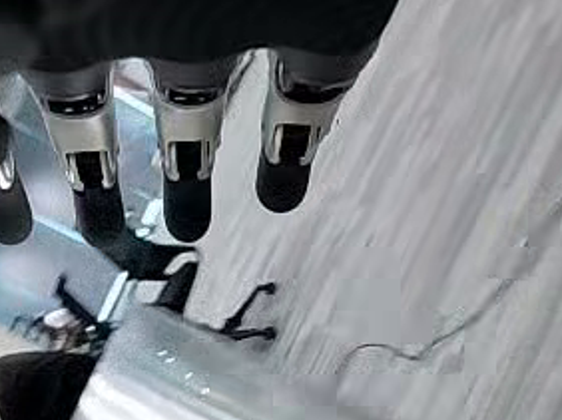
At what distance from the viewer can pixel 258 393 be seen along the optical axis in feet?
0.773

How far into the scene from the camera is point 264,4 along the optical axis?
70 millimetres

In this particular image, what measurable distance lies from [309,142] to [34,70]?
6.7 cm

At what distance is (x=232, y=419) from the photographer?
0.706 feet

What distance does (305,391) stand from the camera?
0.859ft

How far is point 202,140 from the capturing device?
149 millimetres

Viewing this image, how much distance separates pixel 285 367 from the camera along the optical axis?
0.292m

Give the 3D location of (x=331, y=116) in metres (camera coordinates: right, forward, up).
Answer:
(0.009, 0.130, 0.018)

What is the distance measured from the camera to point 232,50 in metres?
0.079

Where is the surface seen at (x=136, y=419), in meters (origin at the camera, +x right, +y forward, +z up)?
(-0.058, 0.240, -0.084)

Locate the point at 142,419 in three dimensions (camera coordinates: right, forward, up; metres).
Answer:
(-0.055, 0.239, -0.084)

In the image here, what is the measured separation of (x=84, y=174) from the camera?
168 mm

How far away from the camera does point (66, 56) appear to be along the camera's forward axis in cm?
7.3
